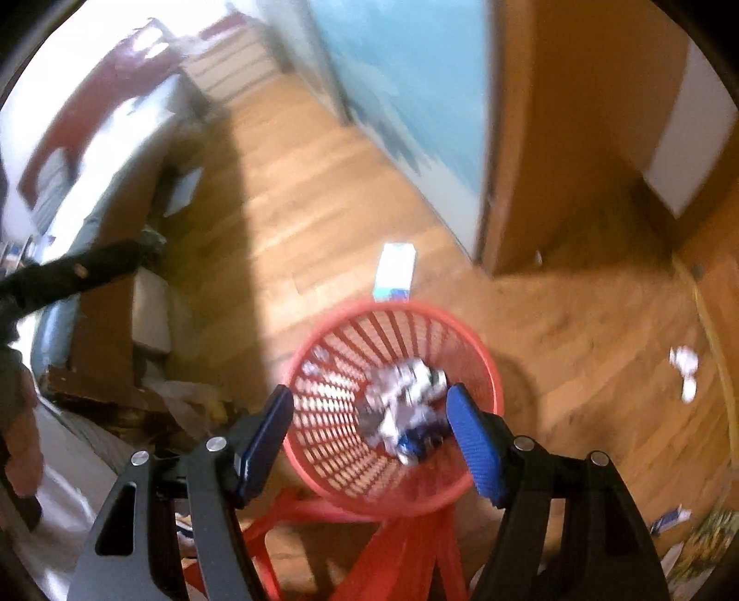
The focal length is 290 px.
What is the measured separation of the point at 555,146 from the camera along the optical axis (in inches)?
10.92

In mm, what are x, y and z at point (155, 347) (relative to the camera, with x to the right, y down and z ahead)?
(-667, 98, 699)

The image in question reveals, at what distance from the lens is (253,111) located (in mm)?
1200

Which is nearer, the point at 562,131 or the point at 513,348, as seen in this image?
the point at 562,131

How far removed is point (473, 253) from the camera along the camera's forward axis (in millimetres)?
575

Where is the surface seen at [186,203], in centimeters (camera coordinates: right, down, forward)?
(-81.8, -50.3, 100.6)

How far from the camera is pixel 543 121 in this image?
232 millimetres

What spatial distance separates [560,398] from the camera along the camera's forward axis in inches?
18.61

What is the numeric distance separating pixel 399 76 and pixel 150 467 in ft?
1.963

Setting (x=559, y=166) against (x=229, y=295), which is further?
(x=229, y=295)

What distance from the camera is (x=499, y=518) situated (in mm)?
416

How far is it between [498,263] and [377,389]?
1.152 ft

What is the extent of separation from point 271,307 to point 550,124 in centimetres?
69.9

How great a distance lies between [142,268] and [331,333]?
861mm

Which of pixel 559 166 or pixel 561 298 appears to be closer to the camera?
pixel 559 166

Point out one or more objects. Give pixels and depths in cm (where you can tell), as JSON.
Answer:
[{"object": "crumpled white tissue", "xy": [683, 370]}, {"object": "stool", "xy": [407, 550], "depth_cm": 23.9}, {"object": "red mesh basket", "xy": [393, 407]}, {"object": "wood floor", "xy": [323, 208], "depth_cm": 77.7}]

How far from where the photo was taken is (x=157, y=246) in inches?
36.68

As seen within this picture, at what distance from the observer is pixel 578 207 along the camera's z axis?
489mm
